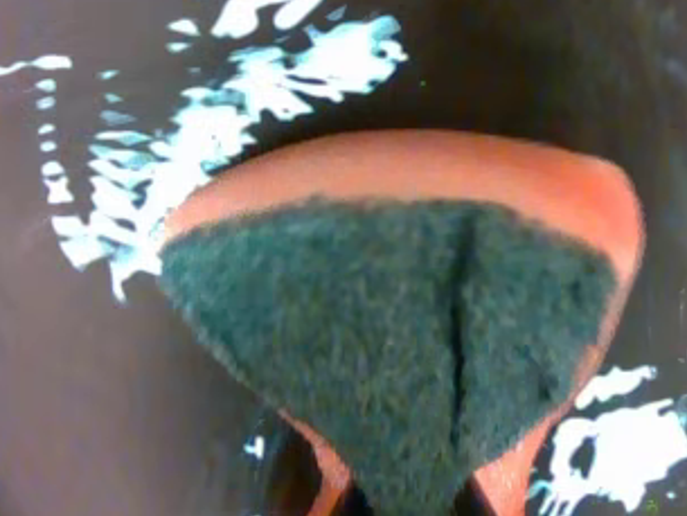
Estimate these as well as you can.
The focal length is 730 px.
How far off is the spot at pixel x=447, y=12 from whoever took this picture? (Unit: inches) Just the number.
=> 3.5
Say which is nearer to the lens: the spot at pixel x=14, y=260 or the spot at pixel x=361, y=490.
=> spot at pixel x=361, y=490
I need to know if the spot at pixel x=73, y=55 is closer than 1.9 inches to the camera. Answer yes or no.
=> No
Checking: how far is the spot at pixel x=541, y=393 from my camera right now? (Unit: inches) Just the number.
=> 3.1
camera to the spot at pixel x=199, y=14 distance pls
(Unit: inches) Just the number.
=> 3.7
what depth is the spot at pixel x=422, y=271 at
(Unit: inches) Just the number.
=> 3.0
